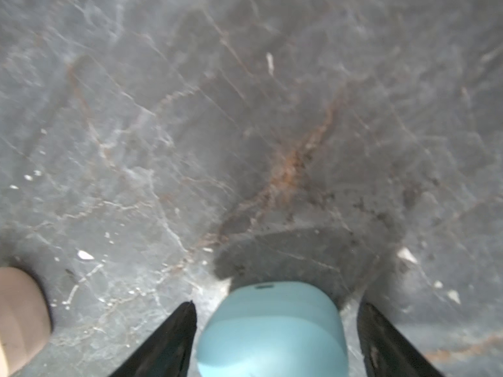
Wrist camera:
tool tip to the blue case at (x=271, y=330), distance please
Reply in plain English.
Right now, the blue case at (x=271, y=330) is 0.8 in from the gripper tips.
